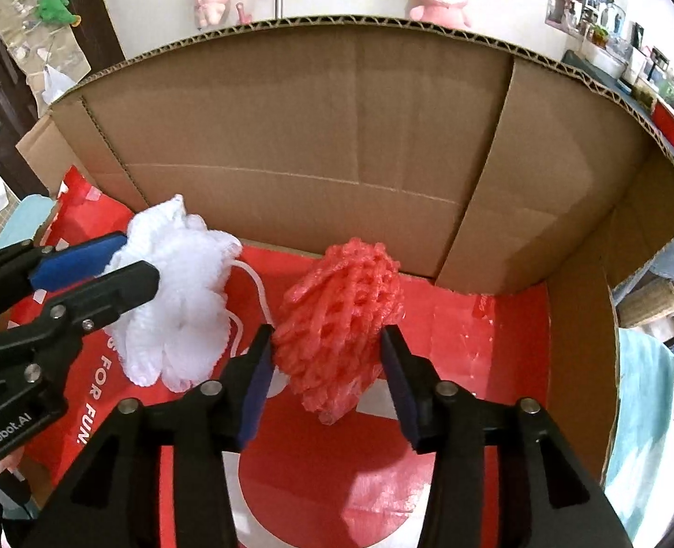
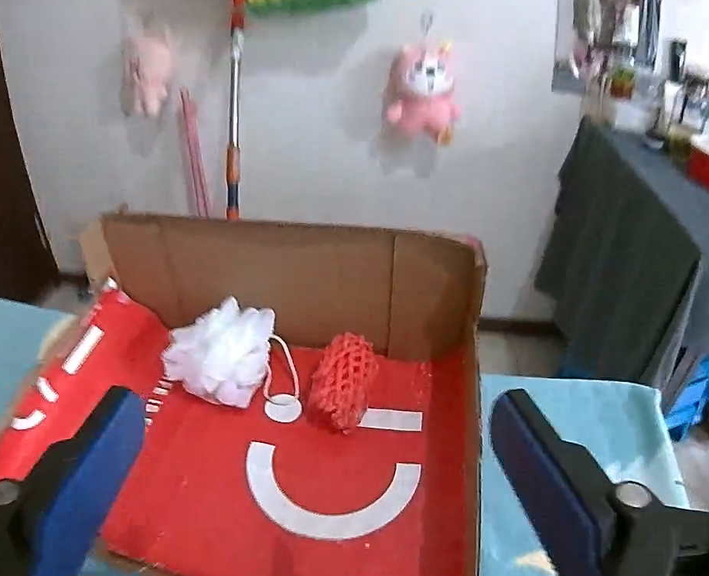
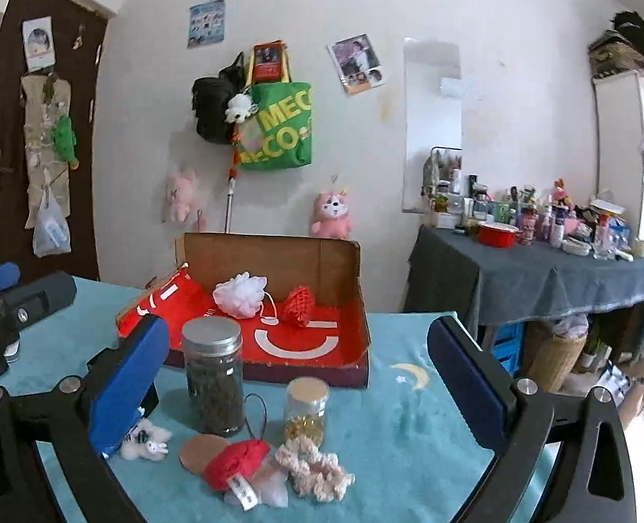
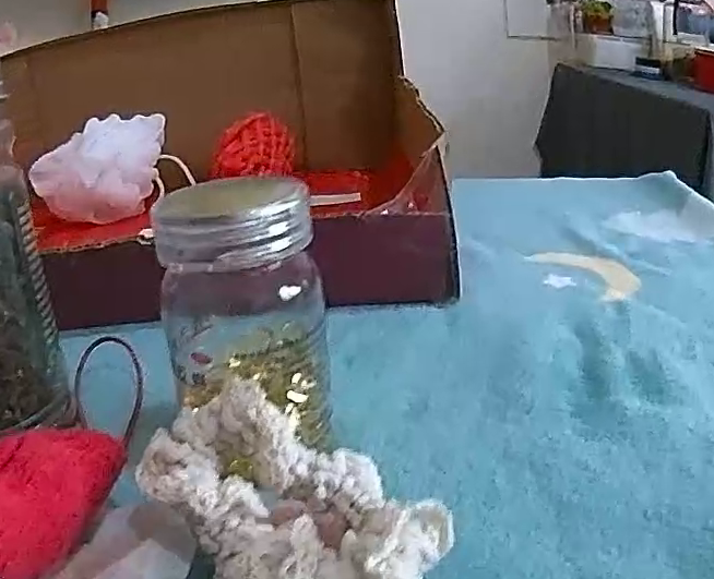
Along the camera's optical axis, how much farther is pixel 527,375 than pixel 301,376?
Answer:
1.9 inches
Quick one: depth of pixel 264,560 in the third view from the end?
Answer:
11.5 inches
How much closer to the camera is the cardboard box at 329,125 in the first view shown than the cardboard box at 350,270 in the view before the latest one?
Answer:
20.2 inches
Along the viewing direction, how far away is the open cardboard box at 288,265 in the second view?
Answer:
16.2 inches
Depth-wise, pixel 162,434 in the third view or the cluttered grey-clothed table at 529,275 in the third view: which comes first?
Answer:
pixel 162,434 in the third view
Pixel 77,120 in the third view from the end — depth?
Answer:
51.6 inches
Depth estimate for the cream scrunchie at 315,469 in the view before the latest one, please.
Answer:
9.7 inches
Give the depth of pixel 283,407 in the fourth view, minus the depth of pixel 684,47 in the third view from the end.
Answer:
-28.9 inches
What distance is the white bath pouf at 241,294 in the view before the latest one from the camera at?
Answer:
21.2 inches
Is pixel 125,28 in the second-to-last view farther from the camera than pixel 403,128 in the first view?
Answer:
yes
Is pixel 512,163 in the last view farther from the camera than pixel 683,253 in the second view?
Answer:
yes
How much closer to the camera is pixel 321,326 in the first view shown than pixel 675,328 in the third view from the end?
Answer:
20.0 inches
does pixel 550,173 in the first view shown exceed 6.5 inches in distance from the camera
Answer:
no
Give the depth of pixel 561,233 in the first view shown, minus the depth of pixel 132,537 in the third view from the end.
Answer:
-7.5 inches
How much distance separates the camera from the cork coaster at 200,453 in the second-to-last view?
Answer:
10.0 inches
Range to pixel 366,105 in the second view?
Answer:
46.7 inches
